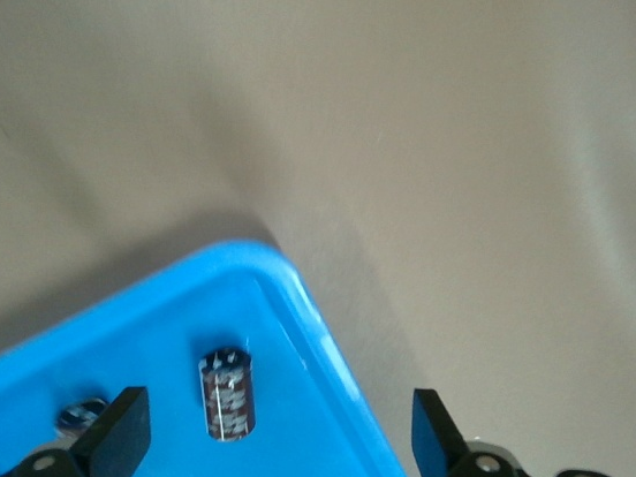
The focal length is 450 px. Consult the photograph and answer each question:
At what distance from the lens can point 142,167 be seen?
0.765 feet

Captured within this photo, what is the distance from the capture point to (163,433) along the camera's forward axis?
10.74 inches

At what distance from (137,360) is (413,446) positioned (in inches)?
6.85

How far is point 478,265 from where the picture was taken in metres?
0.29

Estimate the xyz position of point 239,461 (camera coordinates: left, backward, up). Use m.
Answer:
(0.052, -0.290, -0.147)

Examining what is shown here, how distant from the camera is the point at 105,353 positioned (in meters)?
0.25

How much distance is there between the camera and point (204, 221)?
9.74 inches

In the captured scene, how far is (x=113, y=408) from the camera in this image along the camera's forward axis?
130 mm

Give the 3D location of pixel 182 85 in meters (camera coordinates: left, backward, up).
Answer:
(0.069, -0.227, 0.078)

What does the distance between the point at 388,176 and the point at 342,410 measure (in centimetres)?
14.1

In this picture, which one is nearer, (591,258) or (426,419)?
(426,419)

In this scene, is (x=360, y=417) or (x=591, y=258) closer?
(x=360, y=417)

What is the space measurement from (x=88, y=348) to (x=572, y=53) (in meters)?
0.33

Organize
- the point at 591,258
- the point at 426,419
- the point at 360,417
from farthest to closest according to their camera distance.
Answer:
1. the point at 591,258
2. the point at 360,417
3. the point at 426,419

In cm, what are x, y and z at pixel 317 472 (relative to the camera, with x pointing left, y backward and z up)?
(0.0, -30.5, -16.2)

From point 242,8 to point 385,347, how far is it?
0.21 m

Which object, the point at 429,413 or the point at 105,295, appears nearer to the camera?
the point at 429,413

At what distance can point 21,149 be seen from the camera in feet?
0.72

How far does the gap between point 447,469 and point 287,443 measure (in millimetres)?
204

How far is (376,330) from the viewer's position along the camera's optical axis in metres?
0.29

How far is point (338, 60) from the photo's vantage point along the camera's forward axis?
24.0 centimetres

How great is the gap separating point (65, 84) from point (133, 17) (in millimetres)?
47

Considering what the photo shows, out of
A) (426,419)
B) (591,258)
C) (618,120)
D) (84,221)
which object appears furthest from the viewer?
(591,258)
